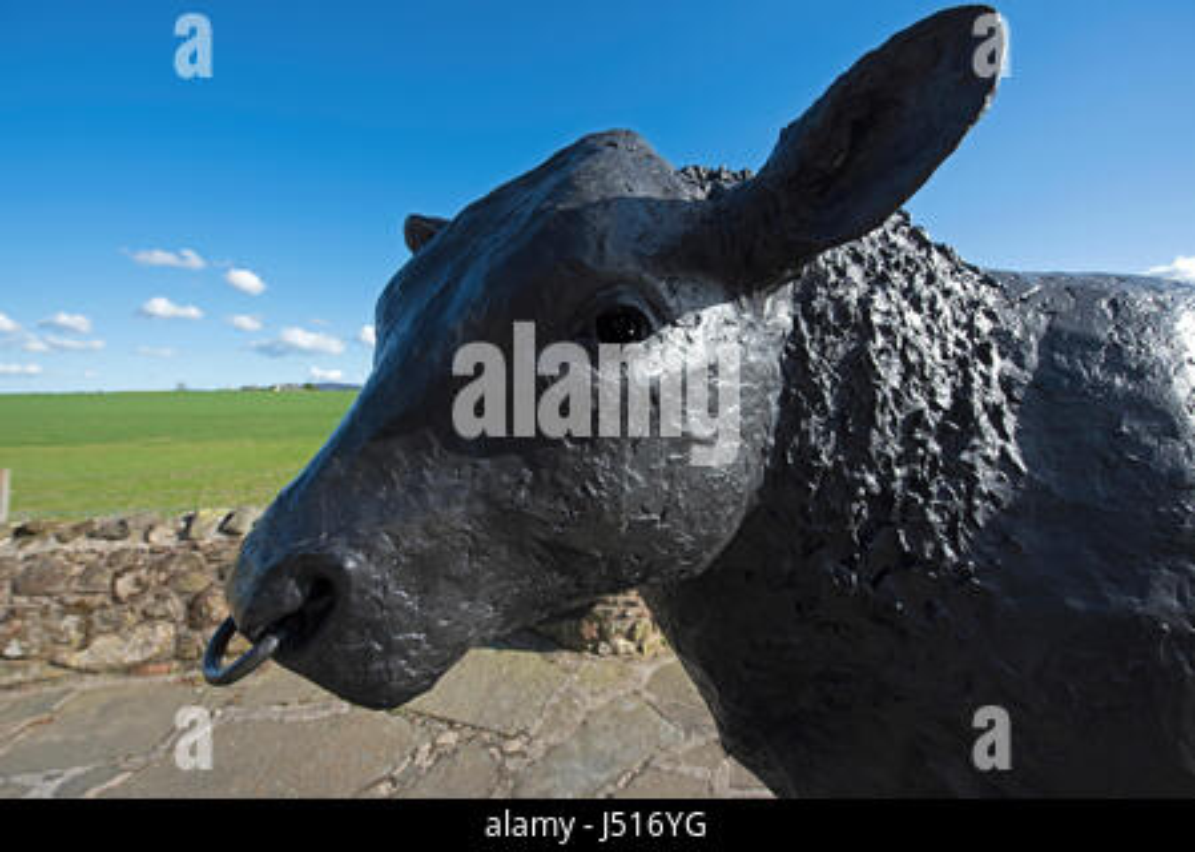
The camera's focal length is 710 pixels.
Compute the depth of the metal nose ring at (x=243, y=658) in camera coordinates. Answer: Approximately 0.53 m.
